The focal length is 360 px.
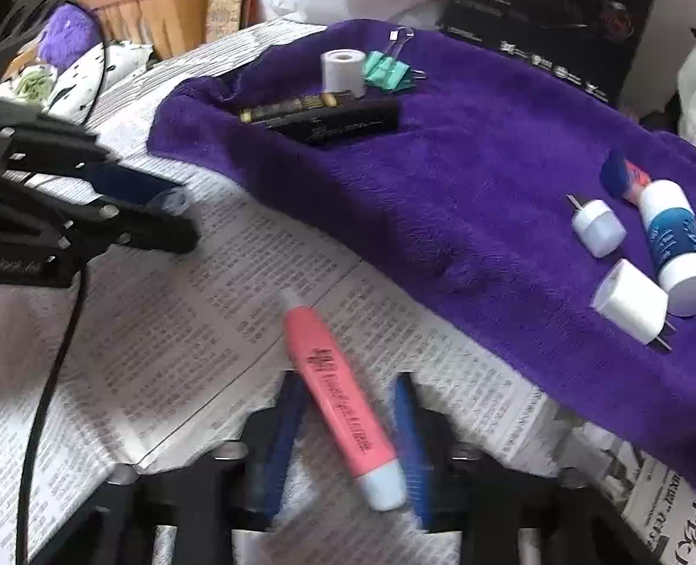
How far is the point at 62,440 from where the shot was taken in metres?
0.102

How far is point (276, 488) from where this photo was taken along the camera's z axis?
0.238 feet

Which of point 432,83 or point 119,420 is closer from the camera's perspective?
point 119,420

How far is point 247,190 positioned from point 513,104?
0.684 ft

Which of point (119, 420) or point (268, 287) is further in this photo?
point (268, 287)

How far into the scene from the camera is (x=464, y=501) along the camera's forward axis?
6.5cm

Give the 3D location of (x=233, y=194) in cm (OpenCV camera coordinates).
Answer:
(-6.2, -4.8, 18.6)

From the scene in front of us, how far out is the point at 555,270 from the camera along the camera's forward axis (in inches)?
5.91

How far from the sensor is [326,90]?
23.7cm

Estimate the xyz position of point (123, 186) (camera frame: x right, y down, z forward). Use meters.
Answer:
(-0.112, -0.049, 0.151)

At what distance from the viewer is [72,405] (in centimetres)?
11.1

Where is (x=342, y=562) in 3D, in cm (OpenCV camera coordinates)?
(-0.2, 8.9, 9.0)

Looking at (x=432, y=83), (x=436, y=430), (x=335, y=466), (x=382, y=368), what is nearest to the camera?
(x=436, y=430)

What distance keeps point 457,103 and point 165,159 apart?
0.209 meters

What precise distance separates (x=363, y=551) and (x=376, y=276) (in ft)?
0.354

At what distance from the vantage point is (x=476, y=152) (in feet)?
0.653

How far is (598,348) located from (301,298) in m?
0.116

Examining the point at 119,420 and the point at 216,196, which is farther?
the point at 216,196

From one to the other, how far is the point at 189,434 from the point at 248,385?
1.15 inches

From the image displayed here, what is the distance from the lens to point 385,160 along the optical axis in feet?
0.631

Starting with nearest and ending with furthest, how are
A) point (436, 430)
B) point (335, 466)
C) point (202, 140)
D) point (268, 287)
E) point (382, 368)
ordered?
point (436, 430) < point (335, 466) < point (382, 368) < point (268, 287) < point (202, 140)

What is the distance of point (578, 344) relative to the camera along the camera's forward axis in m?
0.104

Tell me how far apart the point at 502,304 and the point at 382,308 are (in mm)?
49
